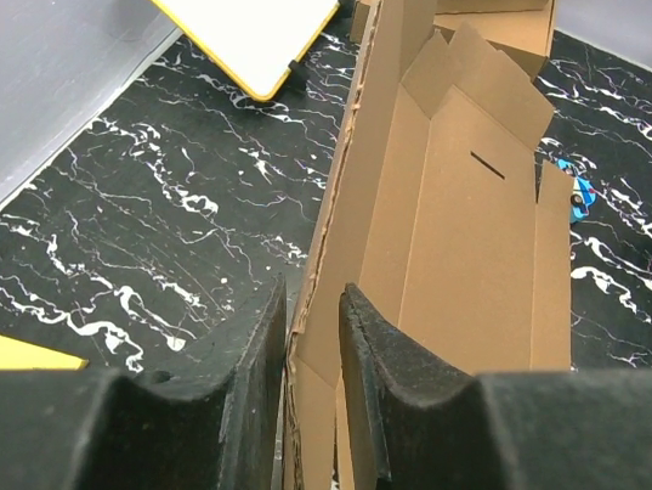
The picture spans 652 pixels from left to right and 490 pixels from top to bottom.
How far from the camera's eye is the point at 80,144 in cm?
55.9

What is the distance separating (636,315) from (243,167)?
47.9 centimetres

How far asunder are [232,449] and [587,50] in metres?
0.828

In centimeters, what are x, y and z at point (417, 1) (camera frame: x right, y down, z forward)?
(6.3, -16.8, 32.5)

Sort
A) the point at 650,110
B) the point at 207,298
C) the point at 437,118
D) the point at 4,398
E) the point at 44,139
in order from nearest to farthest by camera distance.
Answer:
the point at 4,398, the point at 437,118, the point at 207,298, the point at 44,139, the point at 650,110

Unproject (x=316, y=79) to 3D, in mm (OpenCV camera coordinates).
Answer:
(-13, -222, 634)

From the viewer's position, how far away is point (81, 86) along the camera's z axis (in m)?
0.561

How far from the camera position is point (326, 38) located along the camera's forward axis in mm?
668

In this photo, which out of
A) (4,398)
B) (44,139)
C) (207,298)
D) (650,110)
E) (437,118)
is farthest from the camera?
(650,110)

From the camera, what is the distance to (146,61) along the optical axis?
24.40 inches

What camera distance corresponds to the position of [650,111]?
0.670m

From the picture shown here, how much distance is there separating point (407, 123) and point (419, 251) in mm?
105

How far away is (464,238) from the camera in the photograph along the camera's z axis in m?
0.392

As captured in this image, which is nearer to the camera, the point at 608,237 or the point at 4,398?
the point at 4,398

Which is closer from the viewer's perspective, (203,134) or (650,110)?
(203,134)

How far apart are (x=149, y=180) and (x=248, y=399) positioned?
52.0 centimetres

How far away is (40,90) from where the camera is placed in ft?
1.688

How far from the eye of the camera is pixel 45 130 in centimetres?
54.2

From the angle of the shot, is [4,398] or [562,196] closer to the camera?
[4,398]

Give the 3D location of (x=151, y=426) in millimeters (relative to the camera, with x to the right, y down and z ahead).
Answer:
(-15, 16, 42)

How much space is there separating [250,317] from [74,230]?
47.8 cm

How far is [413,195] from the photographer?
36.7cm

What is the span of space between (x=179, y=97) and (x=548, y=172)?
462mm
